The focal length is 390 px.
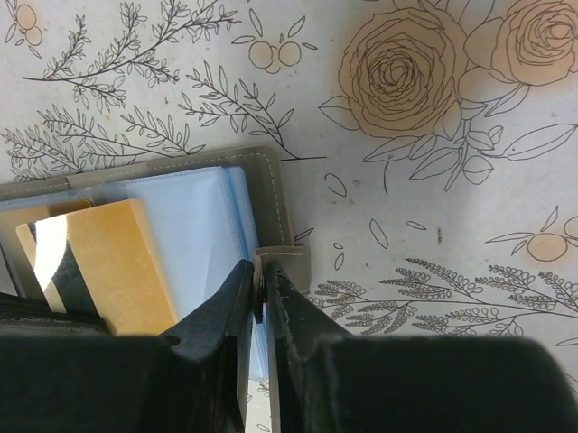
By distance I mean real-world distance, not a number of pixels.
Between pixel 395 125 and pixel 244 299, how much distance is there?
0.080 meters

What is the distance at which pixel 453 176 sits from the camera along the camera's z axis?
5.46 inches

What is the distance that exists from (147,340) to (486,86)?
13.2 centimetres

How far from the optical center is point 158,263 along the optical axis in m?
0.172

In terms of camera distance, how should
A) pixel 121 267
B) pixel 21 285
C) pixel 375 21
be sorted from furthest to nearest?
pixel 21 285 → pixel 121 267 → pixel 375 21

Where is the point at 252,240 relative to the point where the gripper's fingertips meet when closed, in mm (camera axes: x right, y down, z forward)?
(-4, -10, 13)

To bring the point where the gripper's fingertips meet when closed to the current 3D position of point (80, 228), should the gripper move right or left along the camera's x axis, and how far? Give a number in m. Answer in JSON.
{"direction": "left", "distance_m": 0.081}

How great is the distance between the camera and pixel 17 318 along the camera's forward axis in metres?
0.160

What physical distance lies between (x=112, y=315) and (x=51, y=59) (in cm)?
11.7

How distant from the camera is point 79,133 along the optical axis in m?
0.168

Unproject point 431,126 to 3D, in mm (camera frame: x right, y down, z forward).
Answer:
(48, -30, 135)

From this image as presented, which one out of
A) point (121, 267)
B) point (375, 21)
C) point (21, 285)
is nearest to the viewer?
point (375, 21)

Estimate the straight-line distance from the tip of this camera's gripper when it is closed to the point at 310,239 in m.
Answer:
0.025

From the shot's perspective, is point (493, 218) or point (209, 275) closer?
point (493, 218)

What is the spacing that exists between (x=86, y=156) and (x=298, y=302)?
0.129 metres

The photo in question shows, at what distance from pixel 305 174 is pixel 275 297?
62 millimetres

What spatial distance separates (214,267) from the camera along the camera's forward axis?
0.553 feet

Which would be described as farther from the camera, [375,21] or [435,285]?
[435,285]

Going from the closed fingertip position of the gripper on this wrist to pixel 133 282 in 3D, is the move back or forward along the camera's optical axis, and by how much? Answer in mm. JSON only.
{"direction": "forward", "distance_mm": 25}

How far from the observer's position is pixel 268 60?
14.0 cm

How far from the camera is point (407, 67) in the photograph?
131mm

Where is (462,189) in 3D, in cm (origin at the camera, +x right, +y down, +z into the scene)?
(6.0, -0.9, 13.9)

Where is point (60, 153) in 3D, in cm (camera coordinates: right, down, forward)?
(-10.7, -2.9, 17.4)

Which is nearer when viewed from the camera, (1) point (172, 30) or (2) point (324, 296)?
(1) point (172, 30)

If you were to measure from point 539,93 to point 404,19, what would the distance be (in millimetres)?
48

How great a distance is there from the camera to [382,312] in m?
0.161

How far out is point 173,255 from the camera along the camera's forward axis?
0.170m
